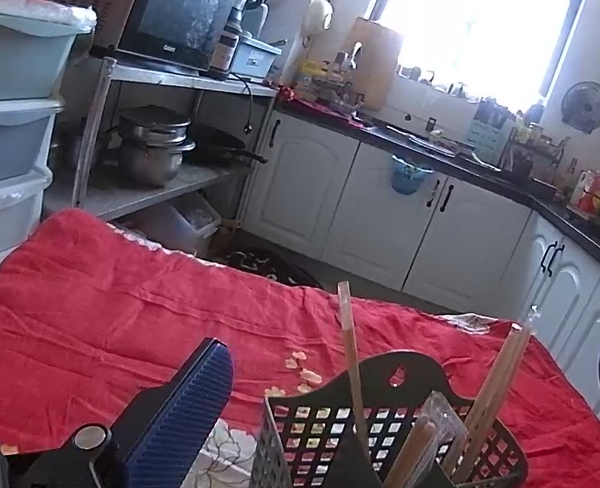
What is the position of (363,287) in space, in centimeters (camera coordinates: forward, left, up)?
(211.2, -29.5, -20.3)

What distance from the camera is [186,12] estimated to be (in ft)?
3.321

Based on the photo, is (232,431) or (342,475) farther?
(232,431)

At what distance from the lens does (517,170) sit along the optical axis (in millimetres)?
2144

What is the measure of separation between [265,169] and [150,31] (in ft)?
3.791

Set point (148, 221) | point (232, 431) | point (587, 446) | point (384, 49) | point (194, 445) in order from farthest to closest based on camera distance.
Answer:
1. point (384, 49)
2. point (148, 221)
3. point (587, 446)
4. point (232, 431)
5. point (194, 445)

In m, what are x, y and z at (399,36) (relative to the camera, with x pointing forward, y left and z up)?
(2.241, -0.501, 1.132)

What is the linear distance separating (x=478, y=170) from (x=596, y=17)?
1272 millimetres

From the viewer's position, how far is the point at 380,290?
6.868 ft

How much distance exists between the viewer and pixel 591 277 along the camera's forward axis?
1.096 m

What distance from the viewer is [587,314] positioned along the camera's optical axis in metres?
1.048

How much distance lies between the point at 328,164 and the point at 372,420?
1.750 m

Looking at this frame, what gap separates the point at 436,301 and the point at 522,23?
1664 millimetres

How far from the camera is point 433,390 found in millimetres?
300

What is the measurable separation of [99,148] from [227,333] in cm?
99.3

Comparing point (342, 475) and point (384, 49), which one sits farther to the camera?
point (384, 49)

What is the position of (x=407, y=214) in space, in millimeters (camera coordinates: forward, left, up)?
(1946, -470, 129)

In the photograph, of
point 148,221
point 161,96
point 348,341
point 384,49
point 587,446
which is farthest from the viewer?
point 384,49

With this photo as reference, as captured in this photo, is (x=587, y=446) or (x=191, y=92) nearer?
(x=587, y=446)

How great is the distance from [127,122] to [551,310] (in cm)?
145.0

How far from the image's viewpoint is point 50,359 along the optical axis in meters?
0.367

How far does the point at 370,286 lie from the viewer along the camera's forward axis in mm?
2104

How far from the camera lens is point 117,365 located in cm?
39.9
